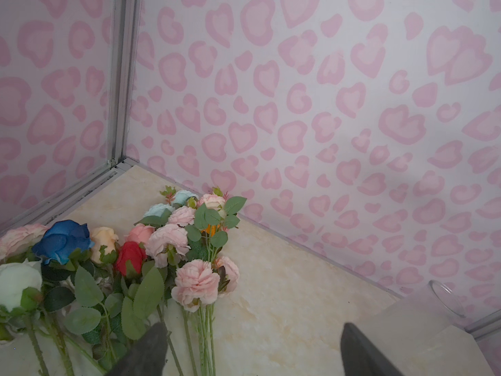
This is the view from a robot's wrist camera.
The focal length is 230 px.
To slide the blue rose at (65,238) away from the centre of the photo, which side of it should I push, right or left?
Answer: Right.
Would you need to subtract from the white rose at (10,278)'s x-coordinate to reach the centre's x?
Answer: No.
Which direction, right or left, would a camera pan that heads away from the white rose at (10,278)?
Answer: Right.
